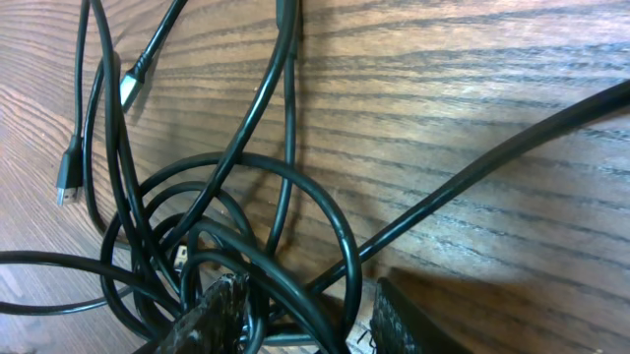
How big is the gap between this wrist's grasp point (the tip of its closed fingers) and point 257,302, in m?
0.024

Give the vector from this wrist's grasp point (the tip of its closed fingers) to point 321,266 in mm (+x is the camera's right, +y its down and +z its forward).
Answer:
(4, 0, 25)

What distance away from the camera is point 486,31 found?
94mm

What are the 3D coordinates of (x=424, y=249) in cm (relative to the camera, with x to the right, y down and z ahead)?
(3.5, 2.3, 10.0)

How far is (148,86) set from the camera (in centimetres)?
19.0

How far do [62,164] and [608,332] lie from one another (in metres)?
0.294

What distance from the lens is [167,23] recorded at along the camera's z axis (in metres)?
0.179

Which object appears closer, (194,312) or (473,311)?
(194,312)

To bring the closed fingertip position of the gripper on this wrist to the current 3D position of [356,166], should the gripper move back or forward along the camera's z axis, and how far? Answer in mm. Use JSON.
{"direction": "forward", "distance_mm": 19}

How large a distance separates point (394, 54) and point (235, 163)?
69 mm

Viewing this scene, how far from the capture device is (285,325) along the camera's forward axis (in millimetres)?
117

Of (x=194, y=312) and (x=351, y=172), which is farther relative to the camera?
(x=351, y=172)

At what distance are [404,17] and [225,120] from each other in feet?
0.292

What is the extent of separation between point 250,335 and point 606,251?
0.347 feet

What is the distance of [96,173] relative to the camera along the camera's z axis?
0.716ft

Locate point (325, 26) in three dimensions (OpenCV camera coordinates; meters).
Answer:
(0.005, -0.058, 0.124)

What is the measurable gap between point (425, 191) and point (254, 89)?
86 millimetres

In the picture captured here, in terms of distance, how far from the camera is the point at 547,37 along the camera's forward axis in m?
0.086

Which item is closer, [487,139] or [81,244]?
[487,139]

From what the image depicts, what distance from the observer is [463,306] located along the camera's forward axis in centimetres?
9.3

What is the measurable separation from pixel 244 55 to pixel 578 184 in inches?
5.23

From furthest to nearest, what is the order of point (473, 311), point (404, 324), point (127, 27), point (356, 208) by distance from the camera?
point (127, 27) > point (356, 208) > point (473, 311) > point (404, 324)

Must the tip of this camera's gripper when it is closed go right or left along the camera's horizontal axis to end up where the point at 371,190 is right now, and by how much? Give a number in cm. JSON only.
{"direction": "right", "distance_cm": 2.1}

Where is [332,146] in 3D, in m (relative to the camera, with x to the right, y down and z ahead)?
(0.007, -0.011, 0.120)

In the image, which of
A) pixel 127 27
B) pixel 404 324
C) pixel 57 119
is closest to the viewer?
pixel 404 324

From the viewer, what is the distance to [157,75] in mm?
185

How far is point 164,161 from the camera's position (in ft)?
0.578
